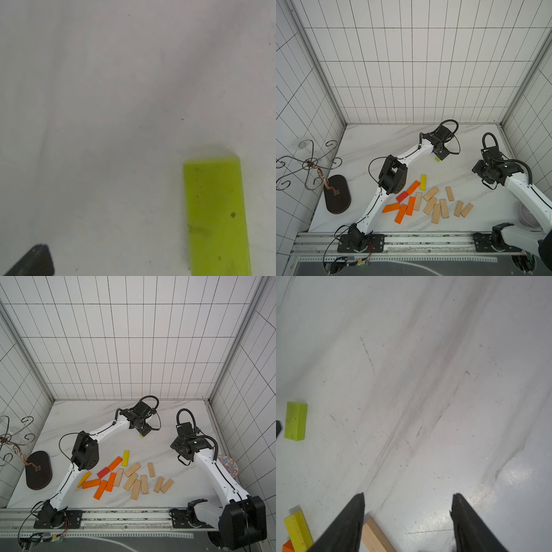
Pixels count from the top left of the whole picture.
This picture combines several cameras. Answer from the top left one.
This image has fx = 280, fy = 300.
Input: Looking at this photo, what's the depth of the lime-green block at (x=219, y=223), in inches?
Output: ~5.4 in.
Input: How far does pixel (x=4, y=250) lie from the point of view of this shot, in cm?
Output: ~19.2 cm.
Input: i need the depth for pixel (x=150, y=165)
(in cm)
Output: ~15.9 cm.
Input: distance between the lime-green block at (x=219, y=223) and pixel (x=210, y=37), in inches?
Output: ~3.5 in.
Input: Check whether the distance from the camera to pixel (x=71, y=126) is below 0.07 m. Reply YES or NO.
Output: NO.
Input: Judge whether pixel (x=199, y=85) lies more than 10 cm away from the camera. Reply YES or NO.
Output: YES.
